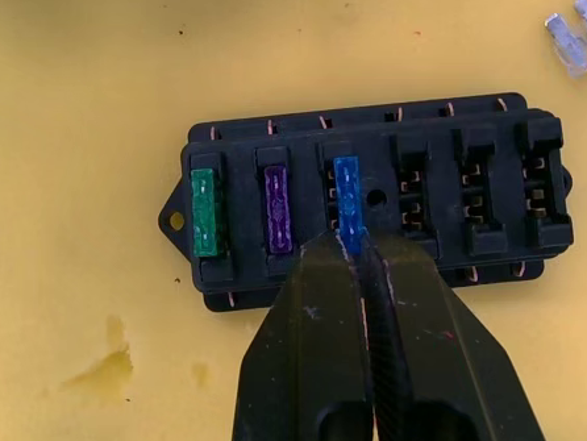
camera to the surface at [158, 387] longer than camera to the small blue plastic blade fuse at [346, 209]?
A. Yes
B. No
A.
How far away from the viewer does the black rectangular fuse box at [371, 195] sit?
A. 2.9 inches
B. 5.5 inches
B.
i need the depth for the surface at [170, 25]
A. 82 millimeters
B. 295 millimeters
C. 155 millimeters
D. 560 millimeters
C.
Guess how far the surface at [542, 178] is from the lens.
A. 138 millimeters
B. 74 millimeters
A.
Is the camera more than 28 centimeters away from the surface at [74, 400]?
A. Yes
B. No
B.
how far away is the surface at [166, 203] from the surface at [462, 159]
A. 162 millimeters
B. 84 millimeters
B.
